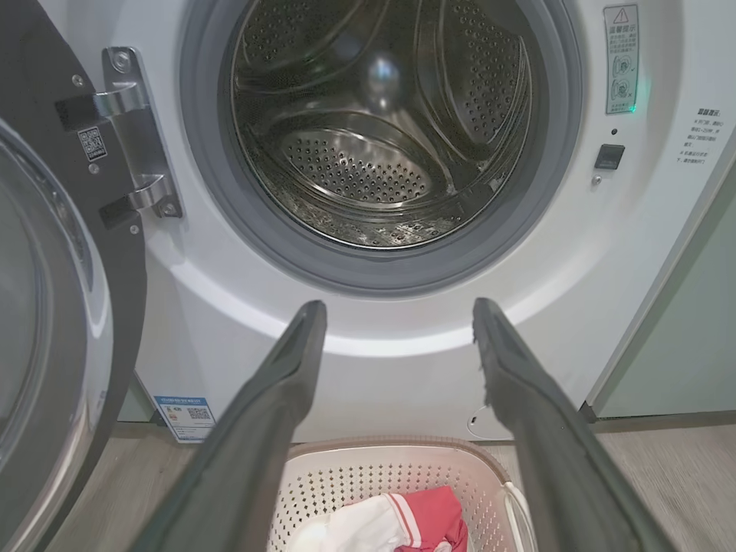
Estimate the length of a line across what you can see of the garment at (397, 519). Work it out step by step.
Actual size ≈ 19.6 cm
Endpoints: (314, 519), (461, 519)
Size in the image = 461 - 314 = 147 px
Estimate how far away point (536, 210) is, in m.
0.371
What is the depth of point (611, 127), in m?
0.325
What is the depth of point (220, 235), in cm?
37.1
